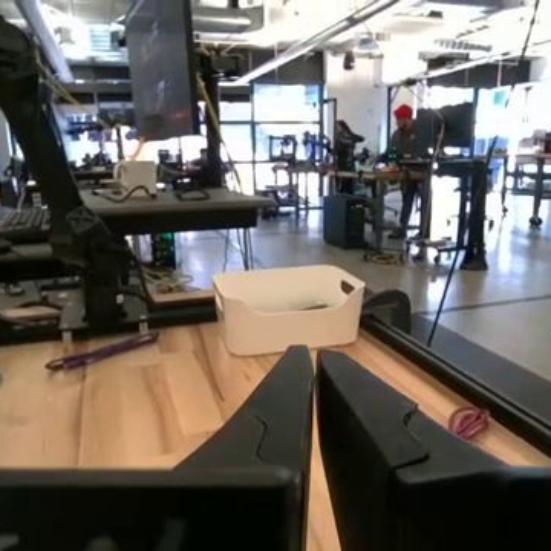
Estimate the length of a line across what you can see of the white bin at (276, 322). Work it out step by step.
Real span ≈ 18.9 cm
Edge pixels: (220, 316), (361, 300)
Span in the image = √((361 - 220)² + (316 - 300)²) = 142 px
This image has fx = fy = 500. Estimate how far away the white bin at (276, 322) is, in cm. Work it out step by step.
Depth = focal length × real span / span in the image = 500 × 18.9 / 142 = 66.5 cm
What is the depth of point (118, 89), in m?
4.915
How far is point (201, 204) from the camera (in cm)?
112.2
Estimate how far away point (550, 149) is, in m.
4.623
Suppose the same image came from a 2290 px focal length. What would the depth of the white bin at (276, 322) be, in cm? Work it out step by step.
Depth = focal length × real span / span in the image = 2290 × 18.9 / 142 = 304.8 cm
